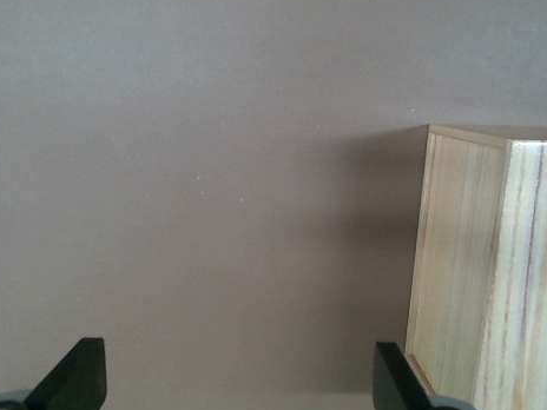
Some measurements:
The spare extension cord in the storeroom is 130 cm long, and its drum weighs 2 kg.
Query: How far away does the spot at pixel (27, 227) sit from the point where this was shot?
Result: About 63.2 cm.
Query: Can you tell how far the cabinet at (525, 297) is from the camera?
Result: About 44.1 cm.
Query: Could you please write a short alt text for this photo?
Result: A pale wooden box-like object stands at the right against a plain grey-brown background, with two dark gripper fingers at the bottom edge.
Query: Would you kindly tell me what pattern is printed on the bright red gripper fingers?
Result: The gripper fingers are actually black rather than bright red, and no printed pattern can be seen on them.
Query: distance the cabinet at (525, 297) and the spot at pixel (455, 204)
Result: About 12.8 cm.
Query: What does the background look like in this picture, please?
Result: A plain, greyish-brown surface with small specks
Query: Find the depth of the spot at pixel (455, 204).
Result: About 52.7 cm.
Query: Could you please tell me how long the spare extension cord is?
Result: The spare extension cord is 130 cm long, according to the note provided.
